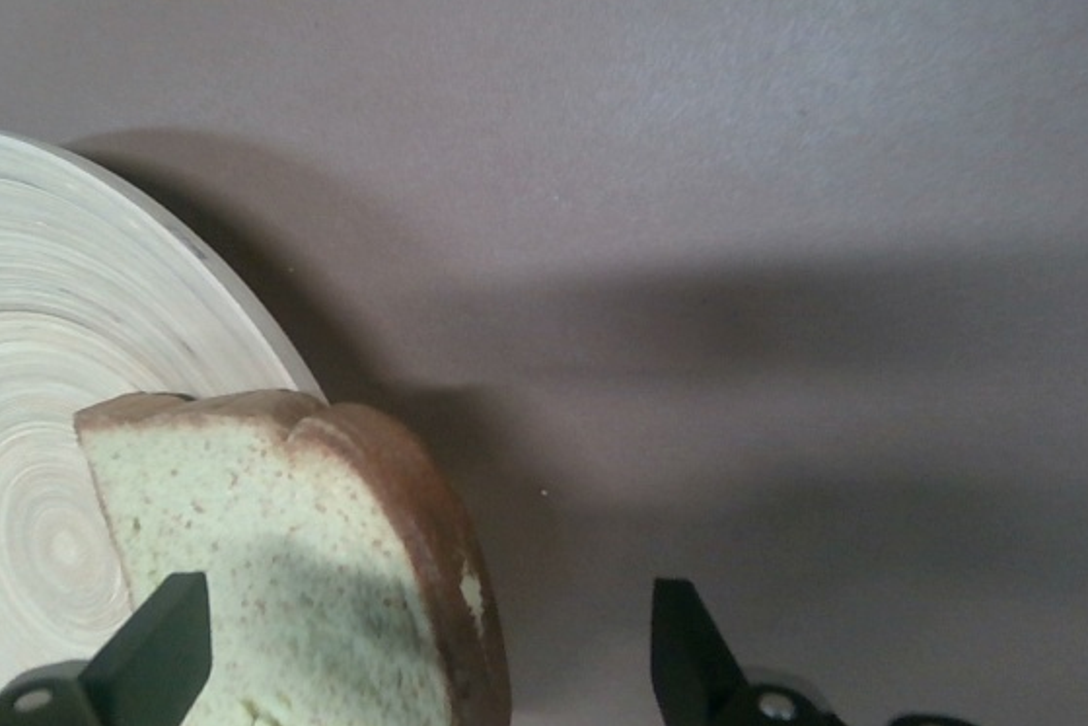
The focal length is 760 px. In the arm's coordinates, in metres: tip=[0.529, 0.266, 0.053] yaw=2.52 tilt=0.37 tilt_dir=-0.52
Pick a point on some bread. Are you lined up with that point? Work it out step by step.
Bread: at (359, 672)
Going straight down, the gripper lands at: (438, 598)
Offset right in the image ~ -0.017 m
Offset up in the image ~ -0.017 m
Image right, in the arm's axes = (cos(yaw), sin(yaw)) = (cos(2.52), sin(2.52)) = (-0.813, 0.582)
Image up, in the arm's axes = (-sin(yaw), cos(yaw)) = (-0.582, -0.813)
Move = offset right * image right + offset up * image up = -0.017 * (-0.813, 0.582) + (-0.017) * (-0.582, -0.813) = (0.024, 0.004) m
Goal = tip + move = (0.529, 0.266) + (0.024, 0.004) = (0.553, 0.270) m
Length of the move = sqrt(0.024**2 + 0.004**2) = 0.024 m
Lined up (within 0.02 m)? 0.024 >= 0.02, so no
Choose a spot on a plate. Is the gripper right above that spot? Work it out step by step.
Plate: at (30, 290)
Going straight down, the gripper lands at: (438, 598)
Offset right in the image ~ -0.164 m
Offset up in the image ~ 0.060 m
Image right, in the arm's axes = (cos(yaw), sin(yaw)) = (cos(2.52), sin(2.52)) = (-0.813, 0.582)
Image up, in the arm's axes = (-sin(yaw), cos(yaw)) = (-0.582, -0.813)
Move = offset right * image right + offset up * image up = -0.164 * (-0.813, 0.582) + 0.060 * (-0.582, -0.813) = (0.098, -0.144) m
Goal = tip + move = (0.529, 0.266) + (0.098, -0.144) = (0.627, 0.122) m
Length of the move = sqrt(0.098**2 + (-0.144)**2) = 0.174 m
Lined up (within 0.02 m)? 0.174 >= 0.02, so no
